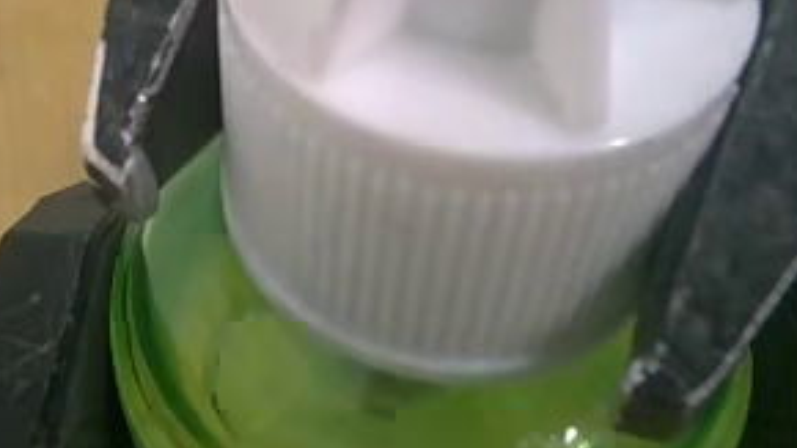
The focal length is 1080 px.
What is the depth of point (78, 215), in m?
0.073
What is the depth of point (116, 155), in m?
0.072
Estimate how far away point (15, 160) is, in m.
0.301
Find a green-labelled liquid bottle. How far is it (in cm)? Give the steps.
Position in the image: (487, 17)
Endpoints: (220, 67), (734, 82)
Span in pixels = sqrt((734 - 220)^2 + (82 - 67)^2) = 514 px
Physical span ≈ 2.7 cm
Depth = focal length * physical span / span in pixels = 1080 * 2.7 / 514 = 5.7 cm
